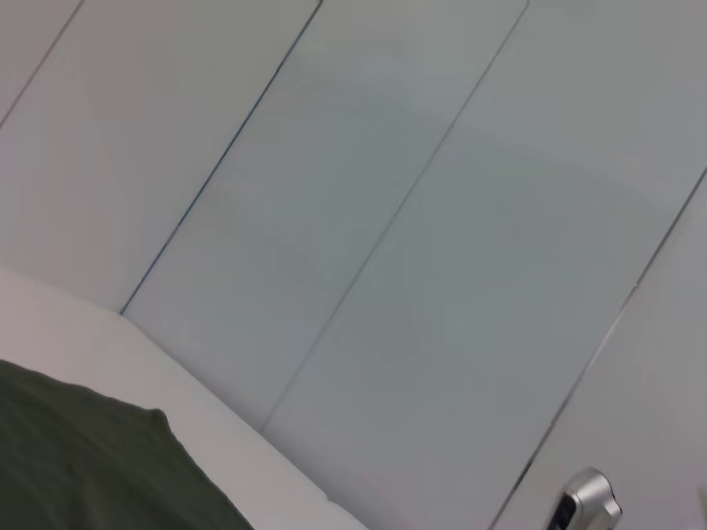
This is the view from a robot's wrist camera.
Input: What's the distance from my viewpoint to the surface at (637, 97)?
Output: ~100.2 centimeters
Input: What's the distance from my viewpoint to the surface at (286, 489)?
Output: ~89.5 centimeters
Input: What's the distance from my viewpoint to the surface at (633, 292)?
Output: ~92.6 centimeters
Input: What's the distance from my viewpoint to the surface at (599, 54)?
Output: ~104.7 centimeters
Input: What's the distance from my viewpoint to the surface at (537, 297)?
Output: ~97.8 centimeters
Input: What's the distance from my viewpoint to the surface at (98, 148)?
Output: ~109.8 centimeters
